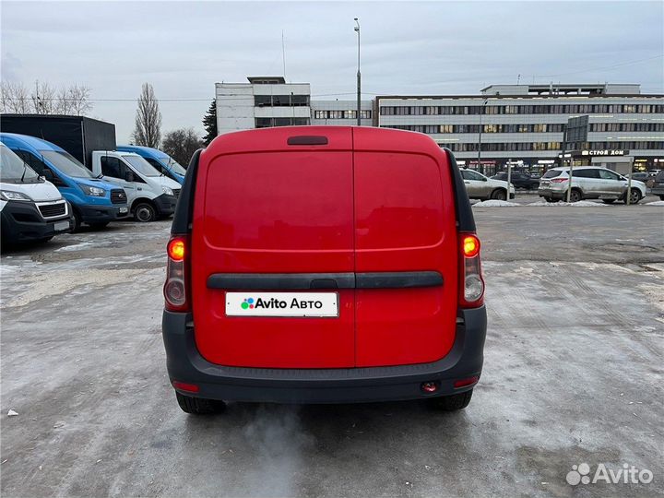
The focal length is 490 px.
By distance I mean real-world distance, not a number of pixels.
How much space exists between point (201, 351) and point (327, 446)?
95 centimetres

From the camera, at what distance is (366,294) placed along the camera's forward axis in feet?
8.66

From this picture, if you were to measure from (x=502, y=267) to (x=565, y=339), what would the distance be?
343cm

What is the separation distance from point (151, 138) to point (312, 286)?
67478 millimetres

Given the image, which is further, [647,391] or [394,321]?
[647,391]

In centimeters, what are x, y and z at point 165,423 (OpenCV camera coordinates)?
(-109, 114, 320)

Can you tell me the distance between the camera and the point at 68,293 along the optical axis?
6684 mm

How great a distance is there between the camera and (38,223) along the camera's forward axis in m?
9.62

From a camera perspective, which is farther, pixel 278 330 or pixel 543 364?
pixel 543 364

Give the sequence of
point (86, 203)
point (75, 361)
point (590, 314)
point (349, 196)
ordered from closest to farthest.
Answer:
point (349, 196) → point (75, 361) → point (590, 314) → point (86, 203)

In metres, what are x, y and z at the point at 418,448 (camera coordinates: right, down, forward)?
(0.51, 1.19, 2.91)

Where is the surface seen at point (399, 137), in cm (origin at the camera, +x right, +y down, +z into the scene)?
(38, -62, 274)

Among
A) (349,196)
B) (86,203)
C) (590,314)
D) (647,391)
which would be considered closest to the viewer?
(349,196)

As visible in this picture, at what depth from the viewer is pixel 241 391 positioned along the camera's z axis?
8.84 ft

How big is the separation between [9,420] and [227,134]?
2404 millimetres

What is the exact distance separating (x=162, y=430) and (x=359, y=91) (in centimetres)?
2369

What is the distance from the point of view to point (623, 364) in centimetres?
406

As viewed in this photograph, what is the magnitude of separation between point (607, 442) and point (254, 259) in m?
2.36

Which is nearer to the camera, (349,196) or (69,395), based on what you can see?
(349,196)

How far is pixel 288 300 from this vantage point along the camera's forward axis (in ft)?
8.66

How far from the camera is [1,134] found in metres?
11.8

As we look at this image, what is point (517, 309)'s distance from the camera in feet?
18.7

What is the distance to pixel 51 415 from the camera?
331cm
